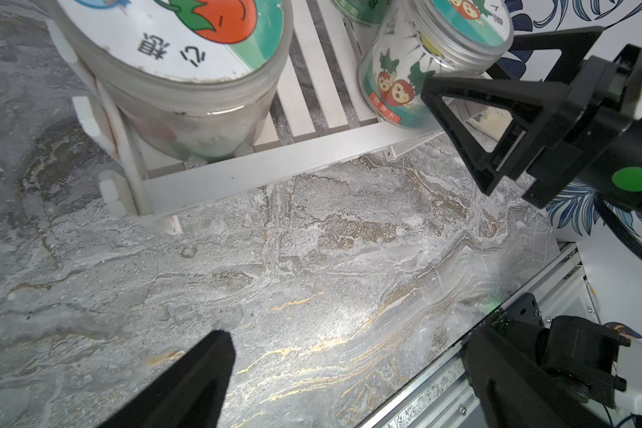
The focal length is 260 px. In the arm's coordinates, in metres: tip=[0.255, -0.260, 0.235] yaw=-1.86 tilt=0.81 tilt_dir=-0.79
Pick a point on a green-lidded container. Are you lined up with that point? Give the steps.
Green-lidded container: pixel (446, 31)
Spot straight below the gripper: (263, 288)
Offset right in the image ≈ 0.068 m
Offset up in the image ≈ 0.159 m
Image right, in the arm's axes = (cos(yaw), sin(yaw)) = (cos(-1.86), sin(-1.86)) = (-0.285, -0.958)
Image up, in the arm's axes = (-sin(yaw), cos(yaw)) = (0.958, -0.285)
Move = offset right × image right + offset up × image up = 0.068 × (-0.285, -0.958) + 0.159 × (0.958, -0.285) = (0.133, -0.110) m
New position = tip + move = (0.255, -0.260) + (0.133, -0.110) = (0.388, -0.370) m
Length of the move = √(0.133² + (-0.110)²) = 0.173 m
Lined up (within 0.02 m)? 0.173 ≥ 0.02, so no
